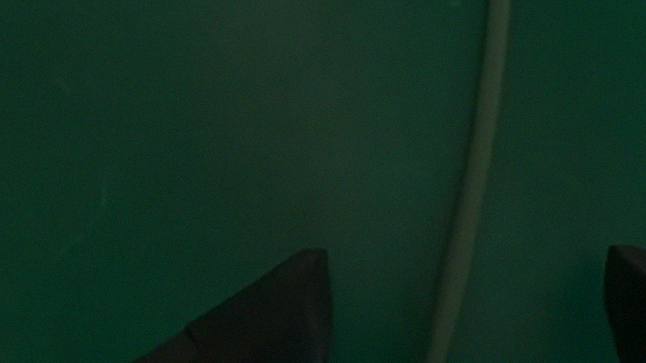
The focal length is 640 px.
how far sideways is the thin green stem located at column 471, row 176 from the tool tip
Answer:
Right by 1 millimeter.
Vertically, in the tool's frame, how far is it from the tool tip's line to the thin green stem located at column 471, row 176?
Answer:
Up by 18 millimeters.
